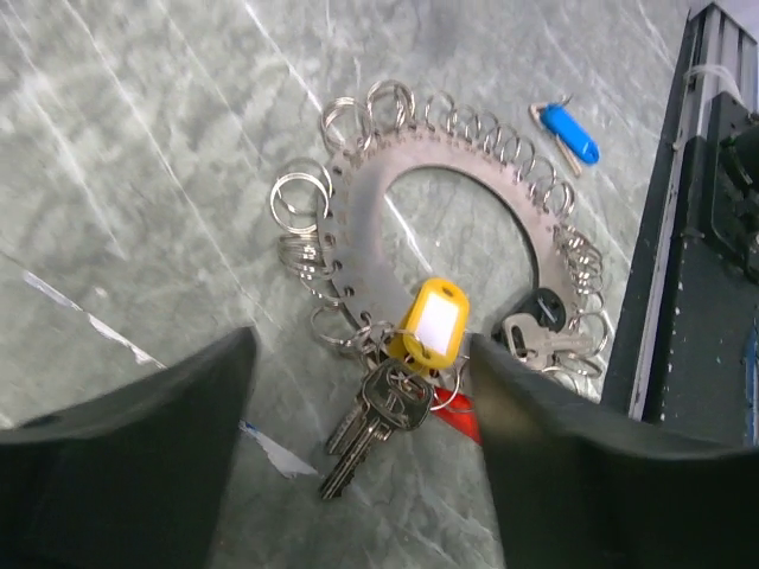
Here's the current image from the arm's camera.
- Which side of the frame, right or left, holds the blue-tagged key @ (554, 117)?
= right
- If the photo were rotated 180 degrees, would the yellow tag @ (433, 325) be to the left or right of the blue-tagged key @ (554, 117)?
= right
